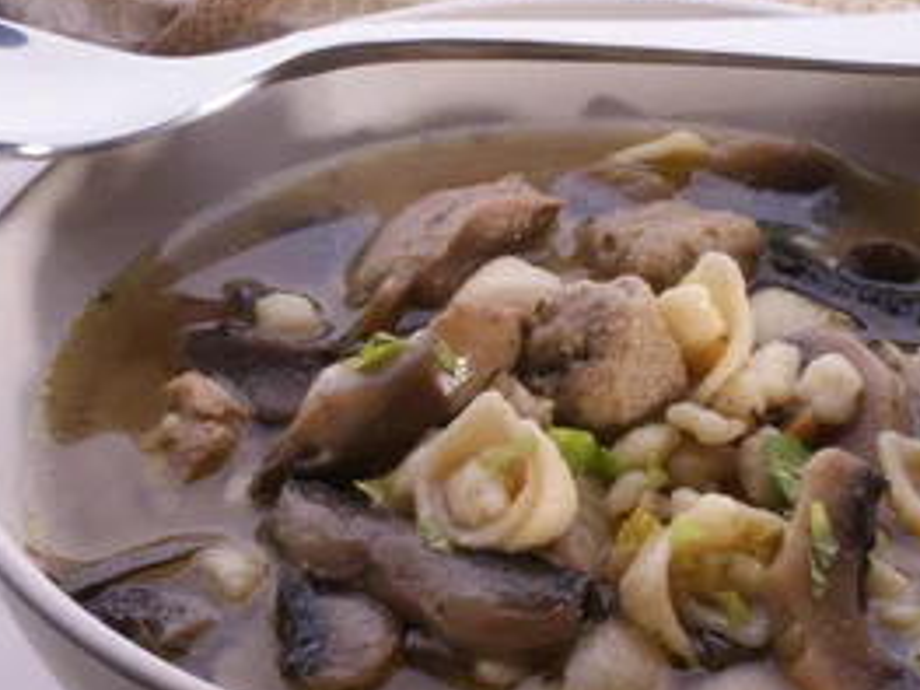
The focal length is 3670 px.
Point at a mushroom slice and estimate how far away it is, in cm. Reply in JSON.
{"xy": [435, 579], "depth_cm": 40.9}
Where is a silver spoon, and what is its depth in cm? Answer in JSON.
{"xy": [155, 96], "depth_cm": 46.4}
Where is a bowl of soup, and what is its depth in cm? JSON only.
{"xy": [610, 471], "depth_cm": 42.4}
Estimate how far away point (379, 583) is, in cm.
41.1
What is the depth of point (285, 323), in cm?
45.7
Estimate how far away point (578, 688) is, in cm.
40.0
